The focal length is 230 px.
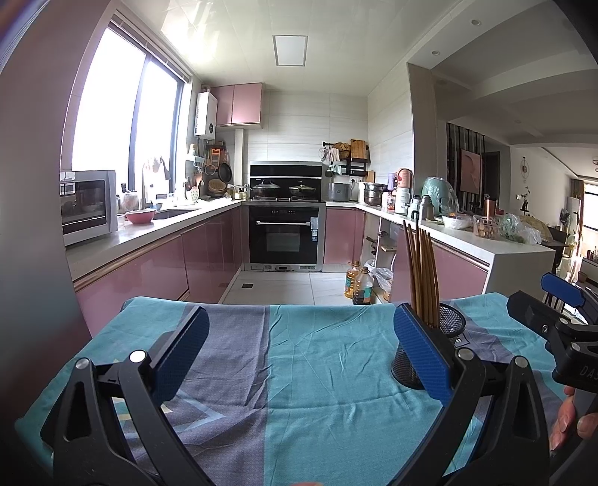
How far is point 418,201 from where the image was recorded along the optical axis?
1373 mm

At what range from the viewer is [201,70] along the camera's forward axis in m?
1.76

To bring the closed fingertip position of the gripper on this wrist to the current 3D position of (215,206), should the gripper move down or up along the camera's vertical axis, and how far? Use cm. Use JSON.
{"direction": "up", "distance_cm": 30.3}

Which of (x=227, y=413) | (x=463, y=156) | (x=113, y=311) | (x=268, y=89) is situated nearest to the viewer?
(x=227, y=413)

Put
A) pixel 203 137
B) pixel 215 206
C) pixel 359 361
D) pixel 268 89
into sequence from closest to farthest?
pixel 359 361, pixel 215 206, pixel 203 137, pixel 268 89

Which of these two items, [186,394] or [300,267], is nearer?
[186,394]

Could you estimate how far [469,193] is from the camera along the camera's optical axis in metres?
2.90

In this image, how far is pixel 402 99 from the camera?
165.4cm

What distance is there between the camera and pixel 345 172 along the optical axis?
9.079ft

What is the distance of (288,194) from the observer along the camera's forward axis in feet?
8.39

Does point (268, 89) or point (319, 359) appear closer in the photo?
point (319, 359)

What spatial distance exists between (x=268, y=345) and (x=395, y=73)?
8.038ft

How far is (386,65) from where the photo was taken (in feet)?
5.35

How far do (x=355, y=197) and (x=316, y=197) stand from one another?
480 mm

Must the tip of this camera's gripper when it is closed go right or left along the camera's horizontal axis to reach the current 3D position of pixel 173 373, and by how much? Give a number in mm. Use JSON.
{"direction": "left", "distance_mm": 50}

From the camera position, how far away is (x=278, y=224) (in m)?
2.40

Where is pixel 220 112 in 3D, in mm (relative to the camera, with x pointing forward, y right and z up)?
(2313, -950, 1540)

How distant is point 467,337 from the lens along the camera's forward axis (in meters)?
0.31

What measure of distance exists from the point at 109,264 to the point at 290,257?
2045 mm

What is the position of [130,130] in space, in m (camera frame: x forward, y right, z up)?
(1.204, -1.257, 0.824)

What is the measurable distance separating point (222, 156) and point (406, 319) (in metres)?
2.92

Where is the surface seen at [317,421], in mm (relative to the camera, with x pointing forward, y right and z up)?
(192, 18, -194)

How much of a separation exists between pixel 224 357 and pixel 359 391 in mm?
190

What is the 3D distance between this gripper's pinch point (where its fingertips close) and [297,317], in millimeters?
282

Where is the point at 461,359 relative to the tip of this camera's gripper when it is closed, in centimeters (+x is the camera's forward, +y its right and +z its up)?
(-7.0, 5.9, -0.8)

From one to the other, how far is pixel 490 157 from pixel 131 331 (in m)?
4.71
